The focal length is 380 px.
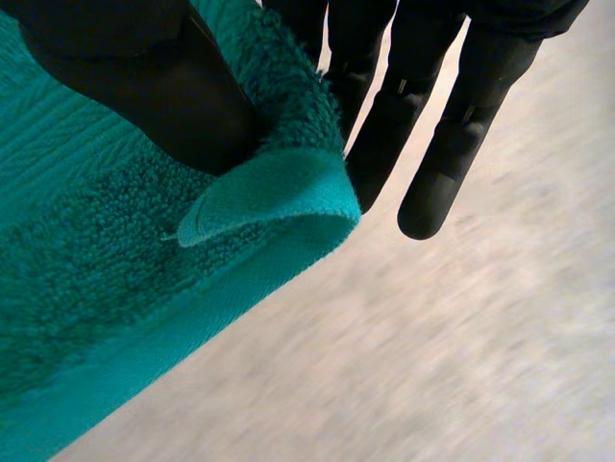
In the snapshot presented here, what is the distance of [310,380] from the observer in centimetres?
56.1

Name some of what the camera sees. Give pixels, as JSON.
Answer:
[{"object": "towel", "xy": [96, 269]}]

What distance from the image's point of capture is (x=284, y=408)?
0.545m

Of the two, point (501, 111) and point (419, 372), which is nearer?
point (419, 372)

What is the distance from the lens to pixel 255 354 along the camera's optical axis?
0.541 m

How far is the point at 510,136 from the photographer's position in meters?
0.737

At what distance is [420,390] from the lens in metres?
0.616

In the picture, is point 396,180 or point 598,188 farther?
point 598,188

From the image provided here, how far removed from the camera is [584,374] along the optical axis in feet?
2.392

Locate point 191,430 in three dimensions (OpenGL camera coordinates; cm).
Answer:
(-15.1, -27.2, -50.4)

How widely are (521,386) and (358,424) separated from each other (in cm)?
32.6

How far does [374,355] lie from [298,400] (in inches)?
5.40

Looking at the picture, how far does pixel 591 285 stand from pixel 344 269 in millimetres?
550

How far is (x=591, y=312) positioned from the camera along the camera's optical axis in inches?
29.72

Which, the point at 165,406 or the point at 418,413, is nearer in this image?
the point at 165,406

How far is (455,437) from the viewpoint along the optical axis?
626mm

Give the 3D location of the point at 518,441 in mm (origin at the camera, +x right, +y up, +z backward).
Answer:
(380, -378, -664)

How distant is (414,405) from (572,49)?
814 mm
